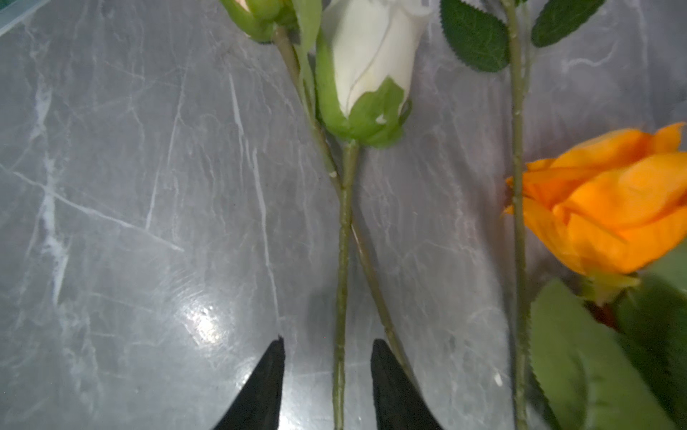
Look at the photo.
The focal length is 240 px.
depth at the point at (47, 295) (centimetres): 11.4
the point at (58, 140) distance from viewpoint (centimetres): 12.0
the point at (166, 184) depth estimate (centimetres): 12.2
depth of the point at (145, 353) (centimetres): 11.5
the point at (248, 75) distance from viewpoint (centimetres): 12.9
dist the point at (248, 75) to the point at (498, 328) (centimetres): 18.4
